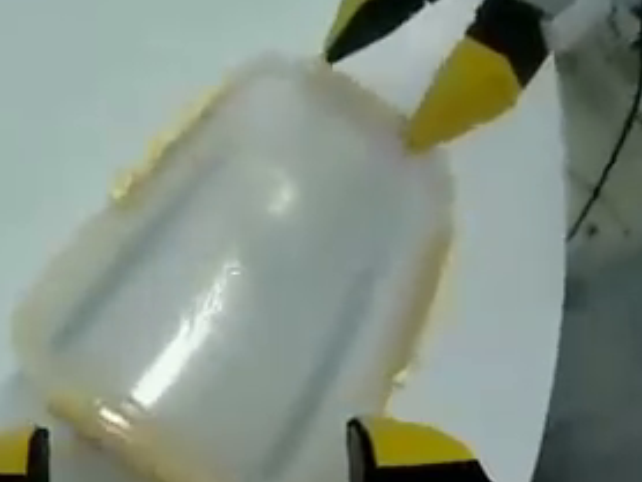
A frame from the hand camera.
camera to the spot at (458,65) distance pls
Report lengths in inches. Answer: 6.4
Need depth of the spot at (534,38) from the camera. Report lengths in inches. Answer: 5.9
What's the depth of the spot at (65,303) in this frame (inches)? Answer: 7.0
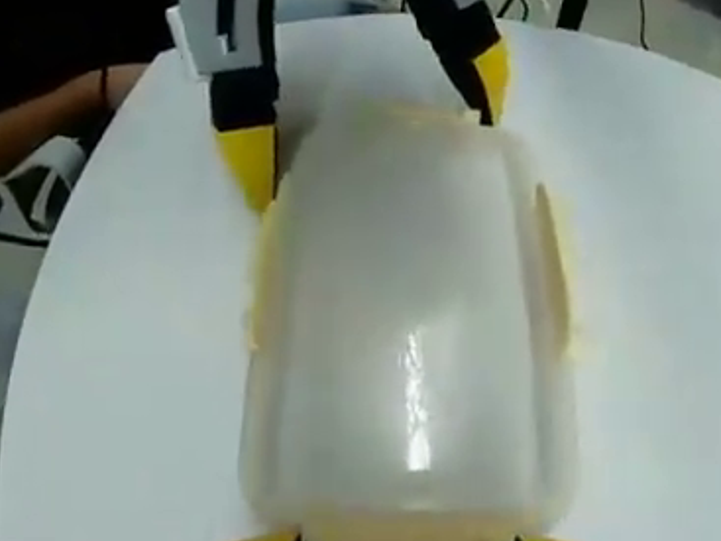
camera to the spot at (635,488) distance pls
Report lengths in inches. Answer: 4.2
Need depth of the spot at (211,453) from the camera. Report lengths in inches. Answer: 5.1
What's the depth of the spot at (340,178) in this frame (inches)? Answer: 6.8
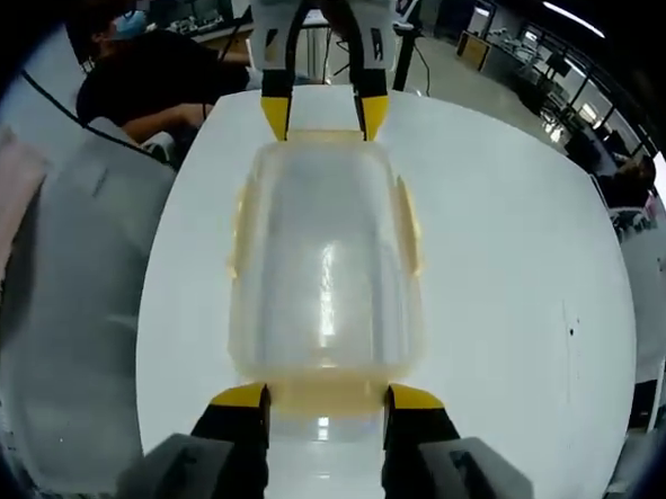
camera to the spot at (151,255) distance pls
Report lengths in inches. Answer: 8.9
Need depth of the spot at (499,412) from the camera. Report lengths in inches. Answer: 6.6
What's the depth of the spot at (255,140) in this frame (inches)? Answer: 12.3
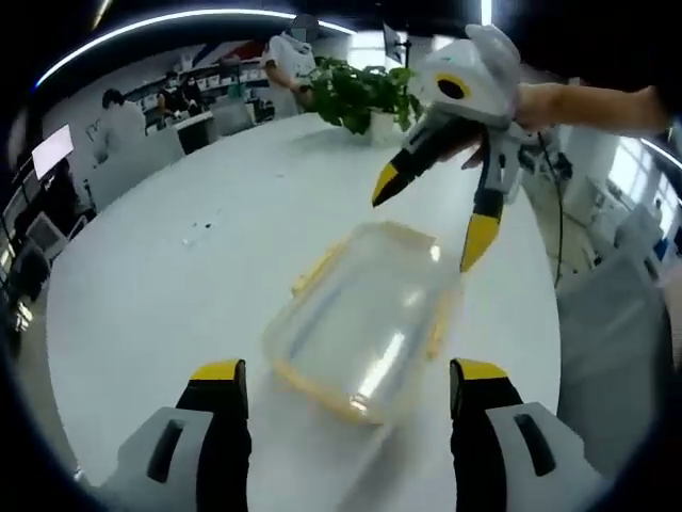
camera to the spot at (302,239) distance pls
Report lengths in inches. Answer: 12.8
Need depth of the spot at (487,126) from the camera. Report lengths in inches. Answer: 5.5
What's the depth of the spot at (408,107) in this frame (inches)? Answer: 25.3
